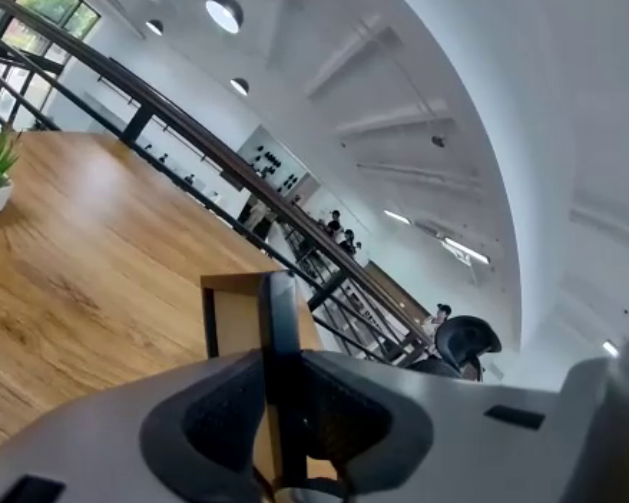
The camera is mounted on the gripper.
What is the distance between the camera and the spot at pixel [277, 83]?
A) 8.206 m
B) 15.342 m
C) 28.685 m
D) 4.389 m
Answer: D)
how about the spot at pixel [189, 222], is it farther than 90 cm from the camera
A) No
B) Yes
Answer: A)
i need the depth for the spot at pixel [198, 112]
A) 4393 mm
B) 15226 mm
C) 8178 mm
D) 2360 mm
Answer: A)
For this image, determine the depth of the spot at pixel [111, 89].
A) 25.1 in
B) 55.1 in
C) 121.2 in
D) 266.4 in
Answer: C)
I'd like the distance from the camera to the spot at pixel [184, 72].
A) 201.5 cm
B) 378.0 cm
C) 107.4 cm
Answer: B)
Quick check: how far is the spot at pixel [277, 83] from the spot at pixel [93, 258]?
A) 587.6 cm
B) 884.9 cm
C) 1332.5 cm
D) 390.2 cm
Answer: A)
